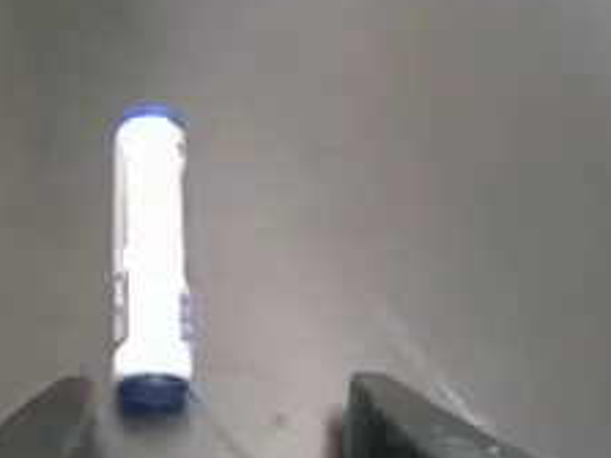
Prompt: Is the point at 338,83 more distant from the camera than 10 inches? True or false?
Response: false

Prompt: What's the range from the camera to the point at 491,141, in inches? Tell me briefly.
Response: I'd say 6.0 inches.

Prompt: Between the point at 330,133 and the point at 182,379, which is further from where the shot was taken? Tell me briefly.
Response: The point at 330,133 lies farther out.

Prompt: am i right that the point at 121,201 is further from camera than the point at 437,20
True or false?
Response: false

Prompt: What's the length of the vector from the point at 330,133 to the point at 121,201, in inches? Tell me briefly.
Response: Roughly 1.5 inches.

Prompt: Quick check: how far is the point at 437,20 from the point at 338,83, in inches? Tell me briefly.
Response: Roughly 1.0 inches.

Prompt: Depth estimate for the point at 173,423, please. Use inches. Tell me briefly.
Response: It's roughly 4.5 inches from the lens.

